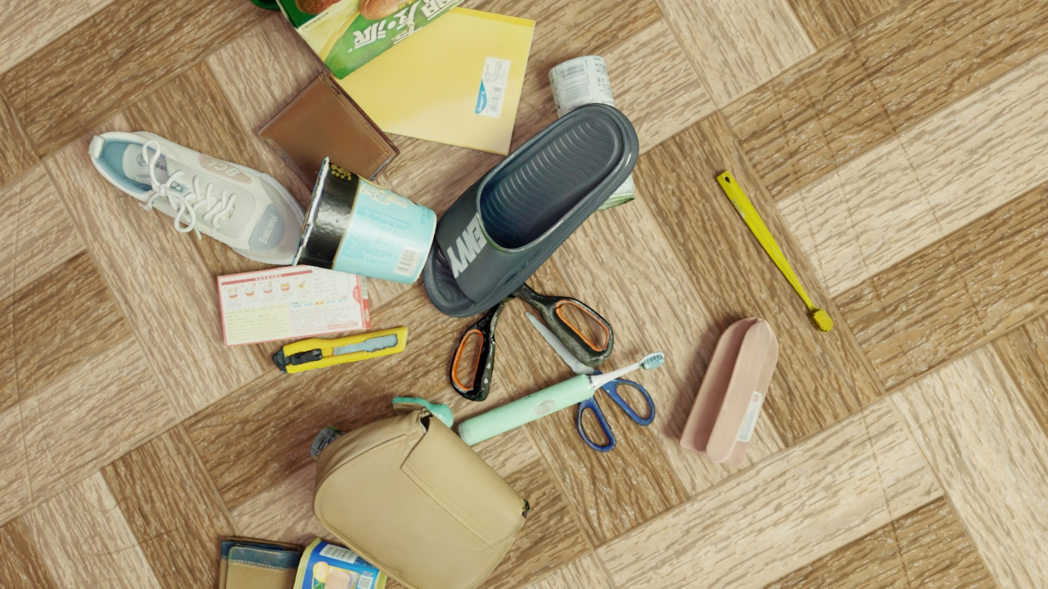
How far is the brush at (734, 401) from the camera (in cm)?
72.9
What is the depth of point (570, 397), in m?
0.746
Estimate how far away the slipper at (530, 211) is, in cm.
71.5
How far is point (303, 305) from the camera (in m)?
0.786
